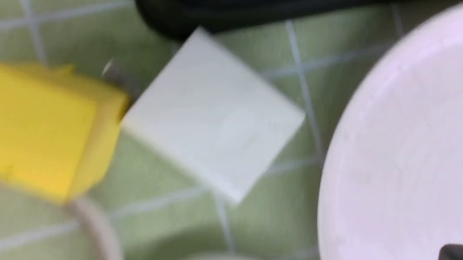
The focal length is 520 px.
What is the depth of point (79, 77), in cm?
21.1
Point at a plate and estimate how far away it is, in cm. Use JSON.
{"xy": [434, 154], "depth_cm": 25.6}
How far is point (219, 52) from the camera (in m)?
0.22
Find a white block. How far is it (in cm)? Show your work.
Pixel: (213, 122)
Endpoints: (158, 75), (269, 165)
Size in the image = sqrt((269 - 158)^2 + (165 - 75)^2) = 143 px
Real size ≈ 5.9 cm
Depth = focal length * real size / size in the image = 520 * 5.9 / 143 = 21.5 cm
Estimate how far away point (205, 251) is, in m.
0.23
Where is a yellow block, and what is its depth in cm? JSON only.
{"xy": [52, 132], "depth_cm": 18.1}
